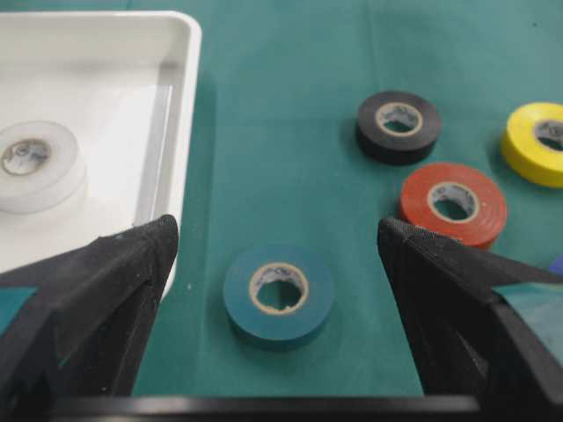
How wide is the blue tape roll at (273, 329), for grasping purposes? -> roughly 6.8 cm
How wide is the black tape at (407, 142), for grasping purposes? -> roughly 6.3 cm
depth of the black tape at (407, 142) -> roughly 42.9 cm
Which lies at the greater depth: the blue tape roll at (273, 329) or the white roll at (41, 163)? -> the white roll
